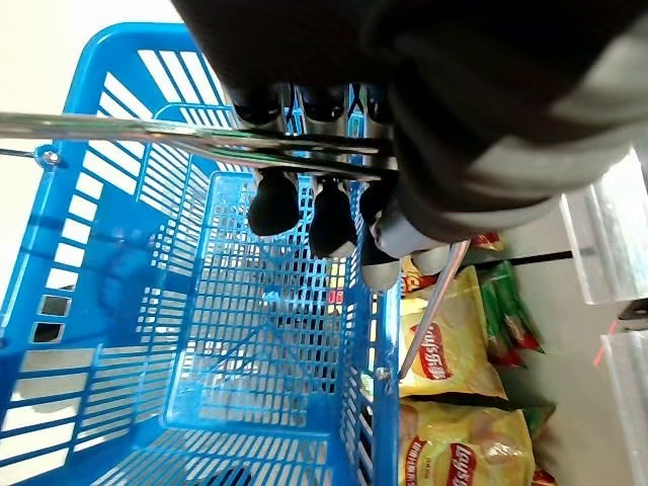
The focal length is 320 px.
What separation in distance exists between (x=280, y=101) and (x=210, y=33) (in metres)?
0.035

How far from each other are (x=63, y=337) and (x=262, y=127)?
250mm

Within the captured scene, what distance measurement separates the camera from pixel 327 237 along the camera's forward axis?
0.413 feet

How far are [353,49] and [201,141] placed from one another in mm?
64

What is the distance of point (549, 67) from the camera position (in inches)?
1.64

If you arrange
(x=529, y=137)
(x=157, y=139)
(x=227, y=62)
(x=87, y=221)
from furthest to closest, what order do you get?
(x=87, y=221)
(x=157, y=139)
(x=227, y=62)
(x=529, y=137)

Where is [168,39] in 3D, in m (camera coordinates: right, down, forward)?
(-0.132, -0.180, 0.258)

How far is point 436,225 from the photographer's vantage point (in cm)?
8.0

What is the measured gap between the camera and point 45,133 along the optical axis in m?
0.099

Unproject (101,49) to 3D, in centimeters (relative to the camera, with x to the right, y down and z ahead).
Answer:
(-18.1, -16.7, 24.9)

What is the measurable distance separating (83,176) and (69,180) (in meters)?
0.020

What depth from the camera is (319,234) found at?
127 mm

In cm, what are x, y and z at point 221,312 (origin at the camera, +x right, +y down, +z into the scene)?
(-14.3, 6.7, 41.2)

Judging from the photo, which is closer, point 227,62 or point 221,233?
point 227,62

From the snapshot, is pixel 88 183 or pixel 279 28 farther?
pixel 88 183

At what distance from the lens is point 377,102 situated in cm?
9.8

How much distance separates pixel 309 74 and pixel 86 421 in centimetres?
33.9

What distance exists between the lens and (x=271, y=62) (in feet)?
0.228

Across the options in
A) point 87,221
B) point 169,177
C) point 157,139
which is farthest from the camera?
point 169,177

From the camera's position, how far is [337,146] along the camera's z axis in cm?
10.2

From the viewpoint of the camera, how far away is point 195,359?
0.400 metres

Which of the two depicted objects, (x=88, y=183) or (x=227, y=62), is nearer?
(x=227, y=62)

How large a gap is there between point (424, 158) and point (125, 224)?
0.309 meters
